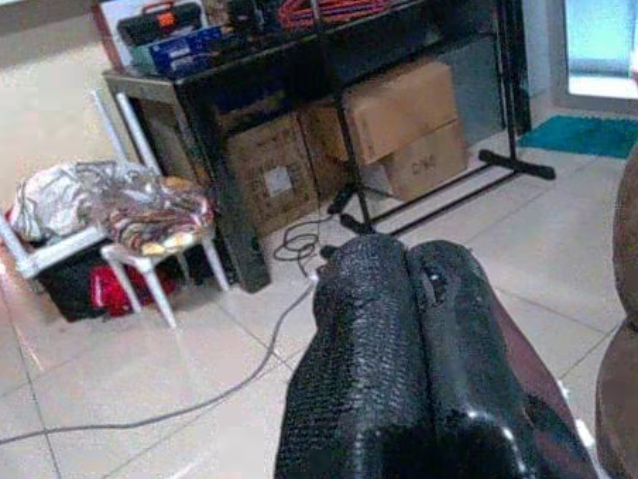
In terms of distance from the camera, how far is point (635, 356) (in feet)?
2.47

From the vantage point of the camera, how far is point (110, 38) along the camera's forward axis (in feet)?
6.51

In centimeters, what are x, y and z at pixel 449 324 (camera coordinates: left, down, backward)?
(-1.6, 1.0, -6.8)

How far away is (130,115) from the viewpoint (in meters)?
1.84

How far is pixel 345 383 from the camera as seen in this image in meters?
0.06

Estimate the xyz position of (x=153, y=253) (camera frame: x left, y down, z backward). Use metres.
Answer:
(0.462, 0.039, -1.658)

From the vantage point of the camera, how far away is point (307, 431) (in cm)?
6.3

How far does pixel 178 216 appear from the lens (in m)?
1.67

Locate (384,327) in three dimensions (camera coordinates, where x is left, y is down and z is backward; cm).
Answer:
(-0.8, 1.0, -6.7)

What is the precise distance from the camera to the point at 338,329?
0.225 ft

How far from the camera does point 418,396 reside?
61 millimetres

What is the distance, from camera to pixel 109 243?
1.91m
